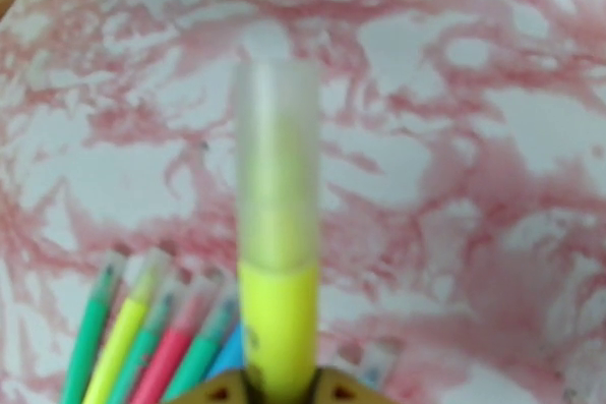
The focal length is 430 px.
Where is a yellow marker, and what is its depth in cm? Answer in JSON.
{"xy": [277, 94], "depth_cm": 6.4}
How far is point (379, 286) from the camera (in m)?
0.210
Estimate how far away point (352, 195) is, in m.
0.232
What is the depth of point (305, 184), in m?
0.068
